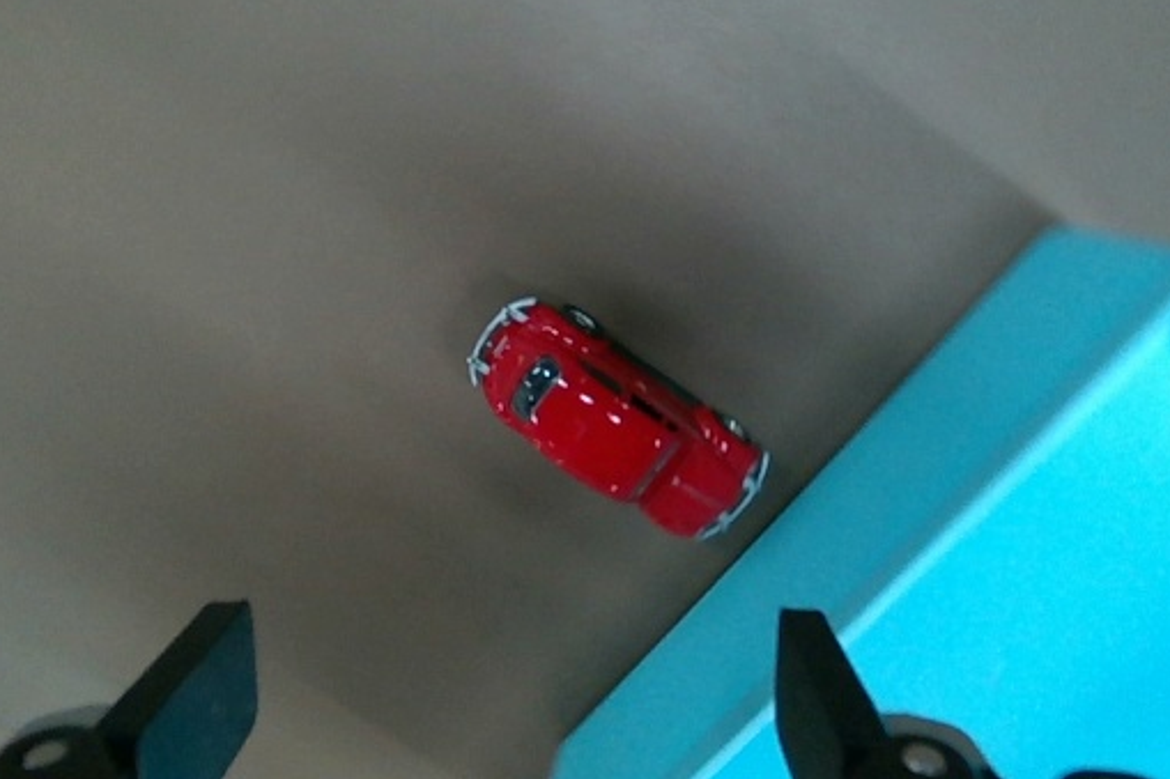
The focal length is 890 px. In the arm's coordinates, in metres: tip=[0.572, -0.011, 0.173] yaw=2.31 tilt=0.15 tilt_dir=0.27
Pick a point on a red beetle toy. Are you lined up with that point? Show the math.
Red beetle toy: pixel (610, 419)
Going straight down, the gripper lands at: (574, 384)
Offset right in the image ≈ 0.013 m
Offset up in the image ≈ -0.011 m
Image right, in the arm's axes = (cos(yaw), sin(yaw)) = (cos(2.31), sin(2.31)) = (-0.674, 0.739)
Image up, in the arm's axes = (-sin(yaw), cos(yaw)) = (-0.739, -0.674)
Move = offset right * image right + offset up * image up = 0.013 * (-0.674, 0.739) + (-0.011) * (-0.739, -0.674) = (-0.001, 0.017) m
Target = tip + move = (0.572, -0.011) + (-0.001, 0.017) = (0.571, 0.006) m
Distance to move = sqrt((-0.001)^2 + 0.017^2) = 0.017 m
Lined up (within 0.02 m)? 0.017 < 0.02, so yes
